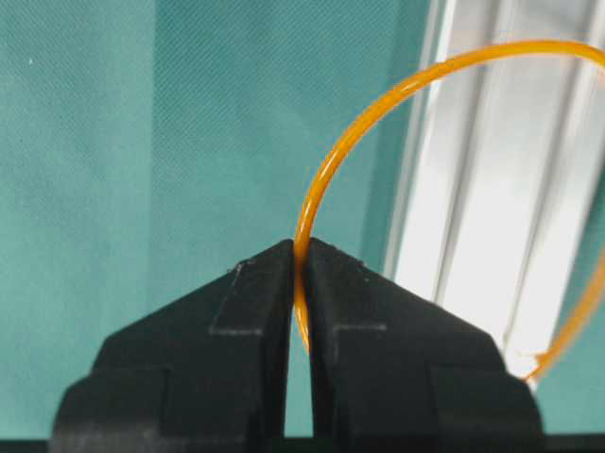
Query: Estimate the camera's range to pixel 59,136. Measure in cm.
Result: 24 centimeters.
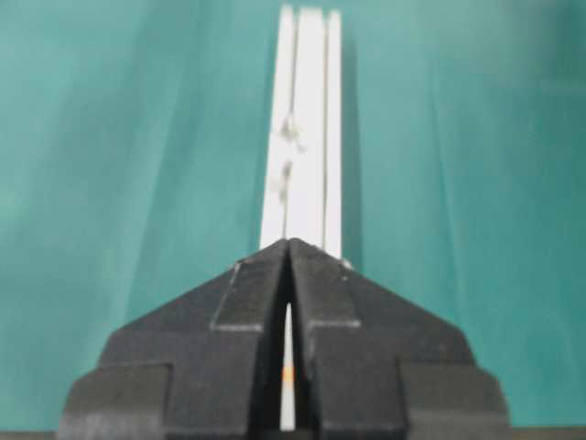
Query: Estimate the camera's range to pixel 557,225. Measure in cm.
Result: 50 centimeters.
